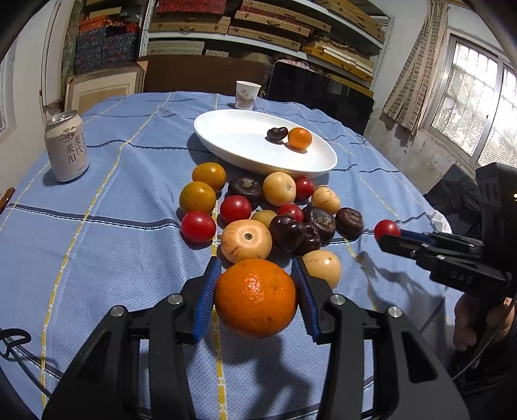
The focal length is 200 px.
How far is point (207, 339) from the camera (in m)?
0.116
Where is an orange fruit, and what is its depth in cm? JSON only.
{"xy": [255, 295], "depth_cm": 8.5}
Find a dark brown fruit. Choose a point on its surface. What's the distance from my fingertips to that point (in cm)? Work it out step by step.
Where the fingertips would meet: at (255, 265), depth: about 13.1 cm
Dark brown fruit: at (323, 220), depth: about 21.3 cm
Forward = object depth - fingertip depth = 21.3 - 13.1 = 8.2 cm
Right of the fingertips: about 7.6 cm
Down from the fingertips: about -2.6 cm
Distance = sqrt(forward^2 + right^2 + down^2) = sqrt(8.2^2 + 7.6^2 + (-2.6)^2) = 11.5 cm
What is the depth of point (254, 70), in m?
1.125
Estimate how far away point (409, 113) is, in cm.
102.1
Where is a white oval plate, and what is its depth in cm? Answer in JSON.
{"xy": [234, 134], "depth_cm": 35.4}
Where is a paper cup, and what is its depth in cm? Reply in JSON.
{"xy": [246, 92], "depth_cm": 48.1}
